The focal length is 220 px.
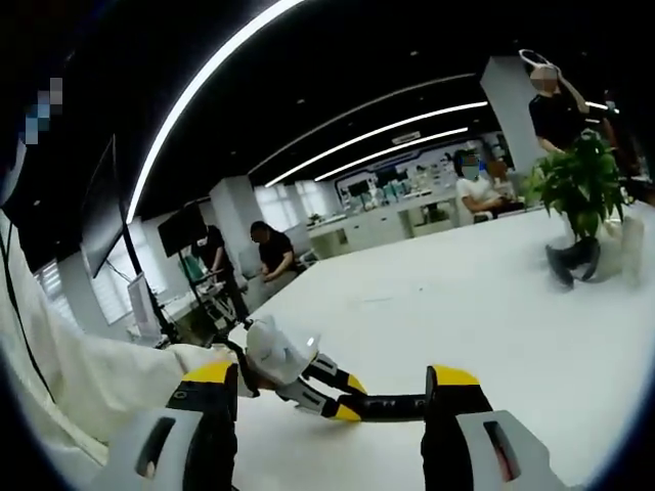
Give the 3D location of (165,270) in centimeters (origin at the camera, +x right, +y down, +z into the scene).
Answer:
(-300.4, 12.8, 313.3)

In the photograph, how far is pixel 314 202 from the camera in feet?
15.03

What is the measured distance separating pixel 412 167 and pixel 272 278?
141.97 inches

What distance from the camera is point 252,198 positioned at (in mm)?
3866

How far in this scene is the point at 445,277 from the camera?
0.56 m

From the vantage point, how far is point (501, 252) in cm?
53.4

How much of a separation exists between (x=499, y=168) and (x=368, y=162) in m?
2.96

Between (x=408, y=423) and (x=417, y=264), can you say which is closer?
(x=408, y=423)

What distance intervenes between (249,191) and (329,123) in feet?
6.48

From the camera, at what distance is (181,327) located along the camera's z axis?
1618mm

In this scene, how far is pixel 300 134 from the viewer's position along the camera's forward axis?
3101 mm

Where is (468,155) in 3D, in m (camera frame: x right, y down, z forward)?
(1.182, -0.918, 1.394)

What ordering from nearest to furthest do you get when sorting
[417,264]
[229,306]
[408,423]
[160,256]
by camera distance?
[408,423]
[417,264]
[229,306]
[160,256]

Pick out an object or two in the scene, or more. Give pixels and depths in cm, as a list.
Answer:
- table (491, 307): 35.7 cm
- remote (394, 407): 24.4 cm

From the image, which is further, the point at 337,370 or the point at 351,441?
the point at 337,370

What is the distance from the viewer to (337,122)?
314.4cm

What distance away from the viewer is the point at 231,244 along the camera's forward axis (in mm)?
3771

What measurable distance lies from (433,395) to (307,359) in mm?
152
